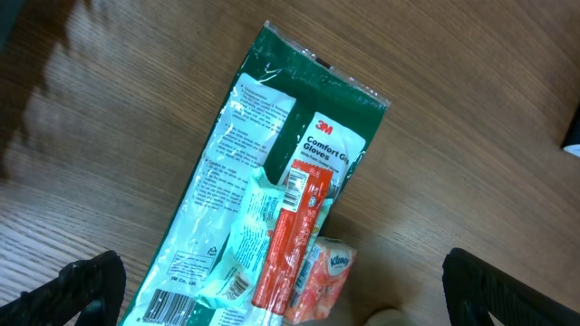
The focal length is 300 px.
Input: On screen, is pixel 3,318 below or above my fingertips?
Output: In the photo, pixel 3,318 is below the fingertips.
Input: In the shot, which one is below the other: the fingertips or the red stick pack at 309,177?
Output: In the shot, the fingertips are below the red stick pack at 309,177.
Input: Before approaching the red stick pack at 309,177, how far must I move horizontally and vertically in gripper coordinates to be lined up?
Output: Go 15 mm right and 38 mm down.
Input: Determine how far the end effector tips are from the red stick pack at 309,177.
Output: About 137 mm straight-line.
